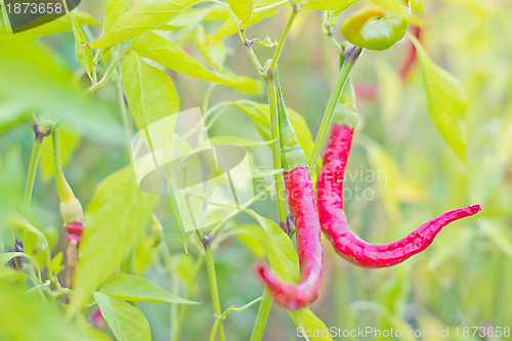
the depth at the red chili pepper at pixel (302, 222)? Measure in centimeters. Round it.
42 centimeters.
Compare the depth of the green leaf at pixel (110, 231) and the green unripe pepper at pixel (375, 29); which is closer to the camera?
The green leaf.
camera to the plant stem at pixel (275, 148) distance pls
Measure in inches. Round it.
17 inches.
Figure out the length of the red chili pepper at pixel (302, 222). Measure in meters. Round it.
0.12 meters.
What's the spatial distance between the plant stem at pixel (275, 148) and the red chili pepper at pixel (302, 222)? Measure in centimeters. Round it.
4 centimeters.
